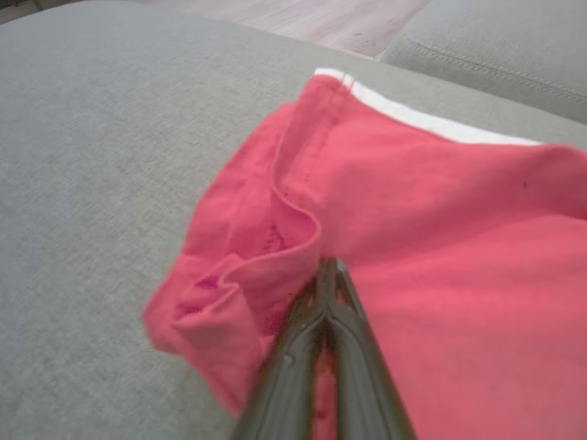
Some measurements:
Operator: Which sits further from the lens, the point at x=262, y=113 or the point at x=354, y=23?
Robot: The point at x=354, y=23.
Operator: Not the pixel distance, the real one: how far is the point at x=337, y=16 from the point at x=205, y=145 in inches?
Robot: 58.3 in.
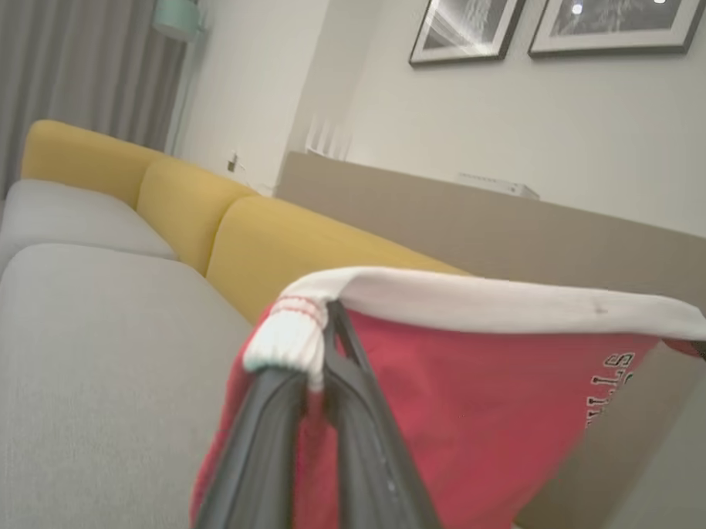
Operator: Which sits further from the lens, the point at x=499, y=10 or the point at x=31, y=240?
Robot: The point at x=499, y=10.
Operator: Not the pixel distance, the real one: how far is the point at x=192, y=102 from the point at x=31, y=240 in inches?
Robot: 81.2 in.
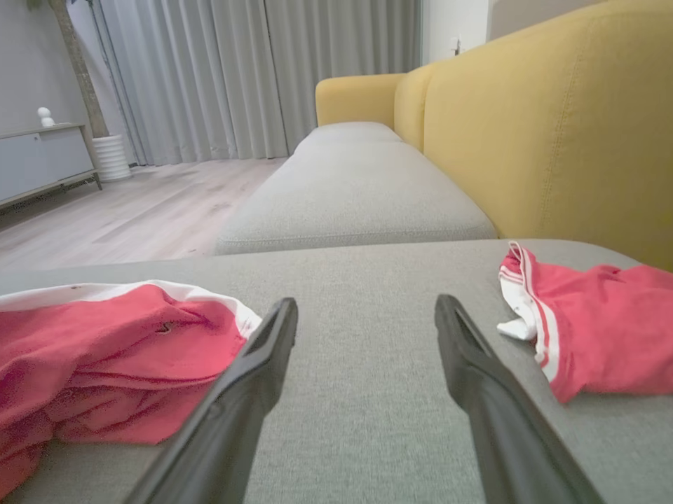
Operator: Which sits further from the lens, the point at x=186, y=332 or the point at x=47, y=75?
Robot: The point at x=47, y=75.
Operator: Not the pixel distance, the real one: how far is the point at x=183, y=23 from the point at x=90, y=82 in inches?
Robot: 39.3 in.
